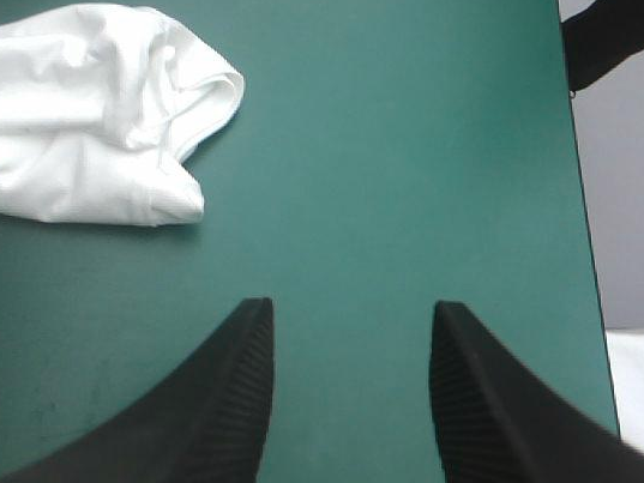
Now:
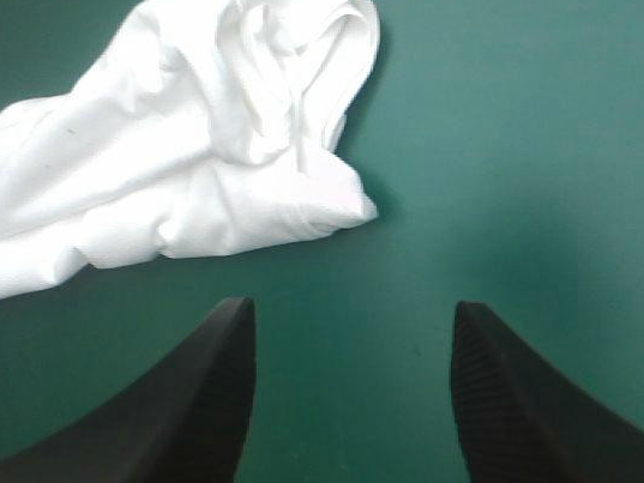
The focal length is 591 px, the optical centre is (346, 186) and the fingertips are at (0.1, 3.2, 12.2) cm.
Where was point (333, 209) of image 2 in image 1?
[180, 199]
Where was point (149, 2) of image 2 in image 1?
[94, 6]
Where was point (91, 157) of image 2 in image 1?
out of view
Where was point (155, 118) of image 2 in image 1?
[53, 86]
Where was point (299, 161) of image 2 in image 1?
[159, 160]
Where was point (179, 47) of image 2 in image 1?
[117, 43]
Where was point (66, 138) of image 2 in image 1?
out of view
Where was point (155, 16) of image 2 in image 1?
[102, 15]
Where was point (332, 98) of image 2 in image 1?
[192, 131]
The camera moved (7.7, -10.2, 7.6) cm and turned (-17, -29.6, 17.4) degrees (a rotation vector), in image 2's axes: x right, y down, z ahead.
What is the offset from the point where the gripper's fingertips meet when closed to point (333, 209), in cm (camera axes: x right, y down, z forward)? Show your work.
In image 1: (180, 199)
Lens distortion: small
Corrected for the turn = (180, 199) rotated by (17, 29.6, -17.4) degrees = (473, 22)
Shift in y = 22 - 209 = -187 px
Pixels from centre = 22 - 186 = -164 px
Depth = (focal length * move down - pixels from centre * move ahead) / shift = (591 * (-10.2) - (-164) * 7.6) / (-187) = (-6028.2 - (-1246.4)) / (-187) = -4781.8 / (-187) = 25.6 cm
Right of the camera = (x - centre x) * depth / focal length = (333 - 346) * 25.6 / 591 = -0.6 cm
Down from the camera = (y - centre y) * depth / focal length = (209 - 186) * 25.6 / 591 = 1.0 cm
Offset = (right, down, depth) - fingertips = (-0.6, 1.0, 25.6) - (0.1, 3.2, 12.2) = (-0.7, -2.2, 13.4) cm
Would the fingertips close on that exact spot? no
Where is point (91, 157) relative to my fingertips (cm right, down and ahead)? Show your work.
In image 1: out of view, so can't triangulate
Depth by eye ≈ 32.8 cm
Right of the camera ≈ -14.0 cm
Down from the camera ≈ -1.6 cm
Offset = (right, down, depth) - fingertips = (-14.0, -1.6, 32.8) - (0.1, 3.2, 12.2) = (-14.1, -4.8, 20.6) cm
Would the fingertips close on that exact spot? no
